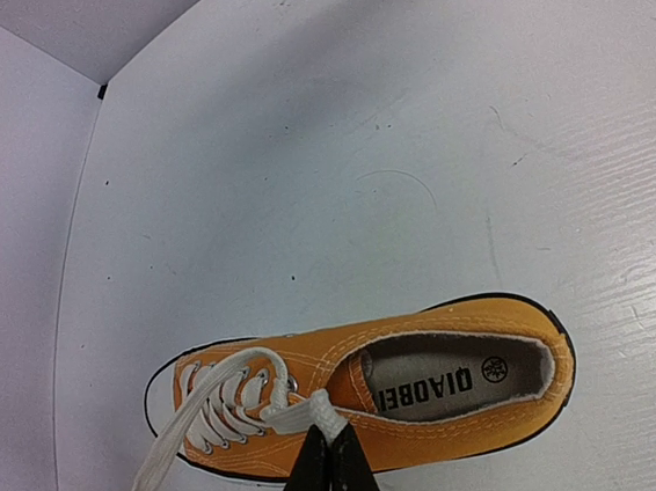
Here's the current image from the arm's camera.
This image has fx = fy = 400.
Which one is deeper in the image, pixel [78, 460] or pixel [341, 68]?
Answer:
Pixel [78, 460], by depth.
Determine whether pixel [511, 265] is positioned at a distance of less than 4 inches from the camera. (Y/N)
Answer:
N
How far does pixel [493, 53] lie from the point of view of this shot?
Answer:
Maybe 8.1 inches.
